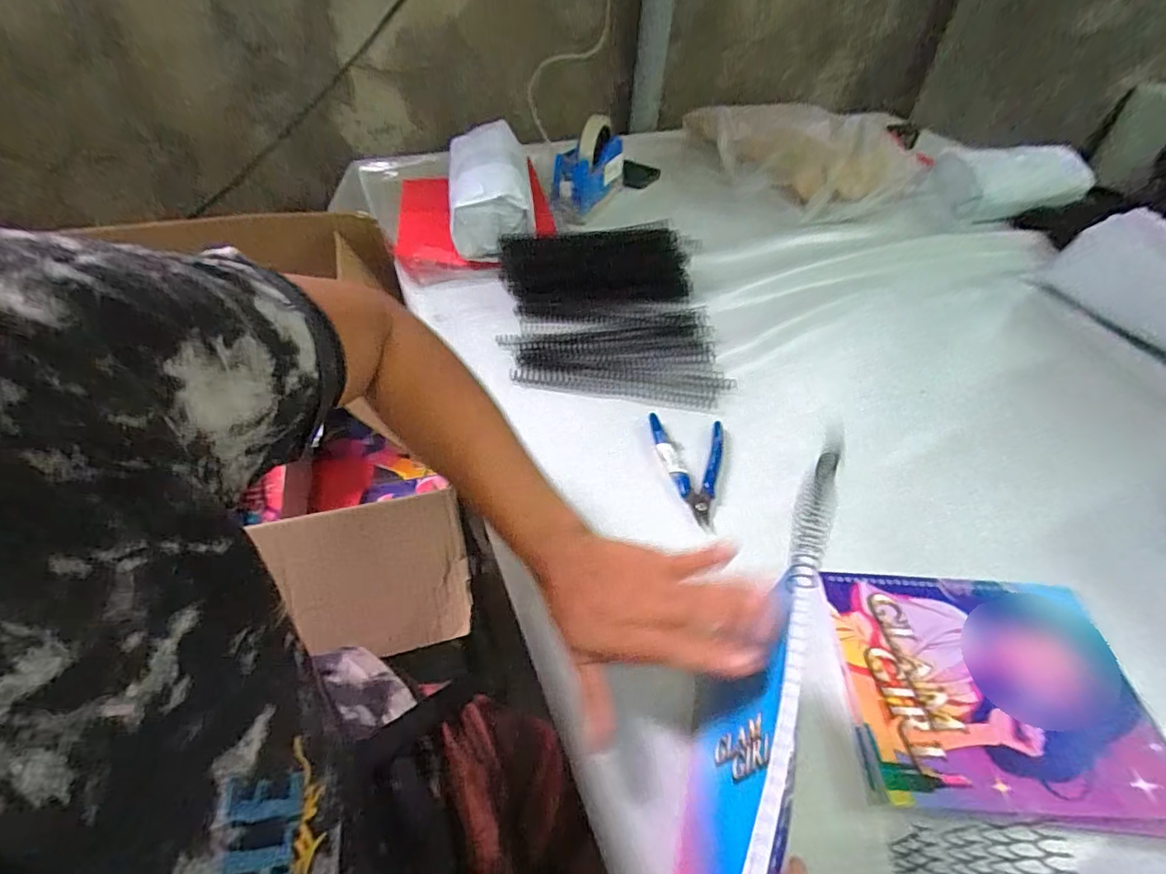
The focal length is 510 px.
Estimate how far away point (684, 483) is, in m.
0.46
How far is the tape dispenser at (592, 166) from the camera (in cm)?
77.6
